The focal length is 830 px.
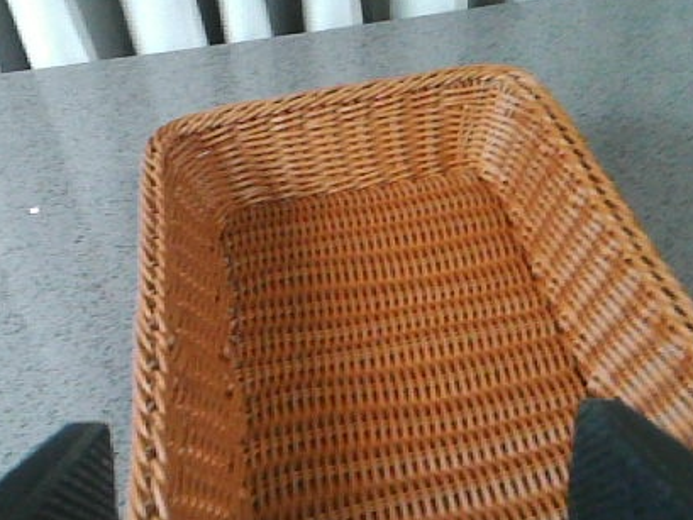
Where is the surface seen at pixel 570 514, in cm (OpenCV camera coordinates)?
(3.0, 3.4, 11.3)

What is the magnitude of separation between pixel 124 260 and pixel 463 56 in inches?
12.69

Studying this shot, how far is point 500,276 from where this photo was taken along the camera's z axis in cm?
45.9

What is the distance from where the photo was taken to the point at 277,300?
0.461 meters

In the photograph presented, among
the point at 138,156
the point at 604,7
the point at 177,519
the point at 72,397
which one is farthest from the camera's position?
the point at 604,7

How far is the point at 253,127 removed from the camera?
511 millimetres

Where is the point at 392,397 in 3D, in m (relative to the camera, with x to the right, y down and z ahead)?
(0.022, 0.067, 0.405)

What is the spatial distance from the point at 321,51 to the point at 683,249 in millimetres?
346

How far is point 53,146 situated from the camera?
0.616 m

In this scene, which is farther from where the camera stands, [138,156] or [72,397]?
[138,156]

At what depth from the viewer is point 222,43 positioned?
2.415 ft

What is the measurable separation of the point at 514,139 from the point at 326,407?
0.687 feet

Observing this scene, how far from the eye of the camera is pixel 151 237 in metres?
0.426

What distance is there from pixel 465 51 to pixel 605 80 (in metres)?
0.115

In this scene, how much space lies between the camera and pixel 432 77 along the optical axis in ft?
1.697

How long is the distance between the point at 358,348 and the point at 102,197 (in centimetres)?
23.4

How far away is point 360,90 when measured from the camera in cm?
51.4

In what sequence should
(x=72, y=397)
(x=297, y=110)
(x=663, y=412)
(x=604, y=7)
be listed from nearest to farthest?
(x=663, y=412) → (x=72, y=397) → (x=297, y=110) → (x=604, y=7)

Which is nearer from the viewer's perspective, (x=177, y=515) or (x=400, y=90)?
(x=177, y=515)

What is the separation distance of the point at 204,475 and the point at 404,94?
0.271 meters

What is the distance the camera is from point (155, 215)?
44.1 centimetres

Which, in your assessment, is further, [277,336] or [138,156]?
[138,156]

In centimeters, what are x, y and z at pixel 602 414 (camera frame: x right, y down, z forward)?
(3.2, 1.9, 10.3)
